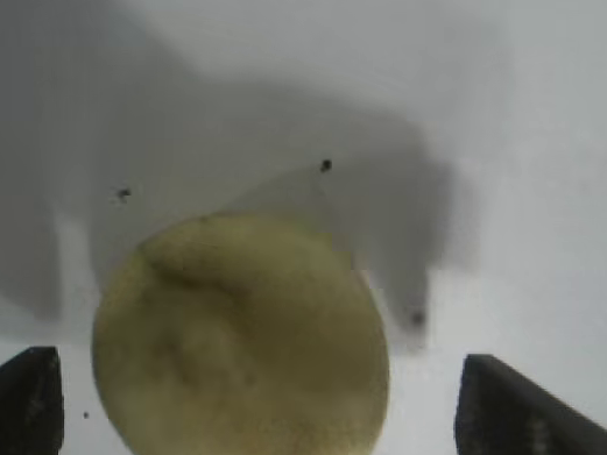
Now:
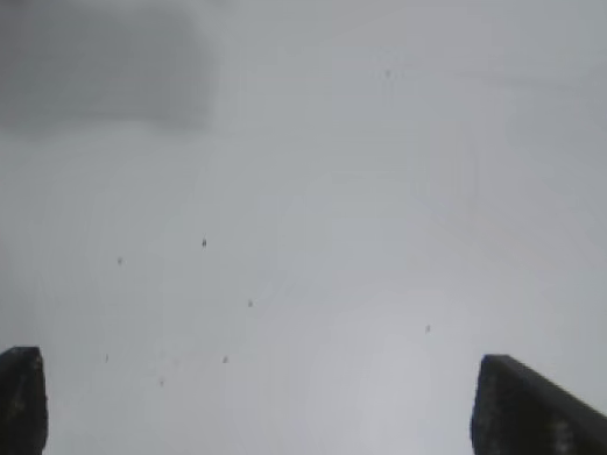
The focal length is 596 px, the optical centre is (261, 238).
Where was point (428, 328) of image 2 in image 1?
out of view
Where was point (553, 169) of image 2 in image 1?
out of view
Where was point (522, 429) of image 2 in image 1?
on the gripper
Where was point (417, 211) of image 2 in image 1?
out of view
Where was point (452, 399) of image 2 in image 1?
out of view
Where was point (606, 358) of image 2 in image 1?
out of view
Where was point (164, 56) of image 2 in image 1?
out of view
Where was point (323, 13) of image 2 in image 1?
out of view
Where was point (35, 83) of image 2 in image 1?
out of view
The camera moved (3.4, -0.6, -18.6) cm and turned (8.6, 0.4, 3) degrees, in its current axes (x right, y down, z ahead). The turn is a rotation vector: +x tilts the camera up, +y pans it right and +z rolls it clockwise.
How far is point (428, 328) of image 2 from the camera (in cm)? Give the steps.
In image 1: out of view, so can't triangulate
Estimated depth ≈ 34.4 cm
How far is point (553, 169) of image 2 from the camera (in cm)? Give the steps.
In image 1: out of view, so can't triangulate
Estimated depth ≈ 33.8 cm
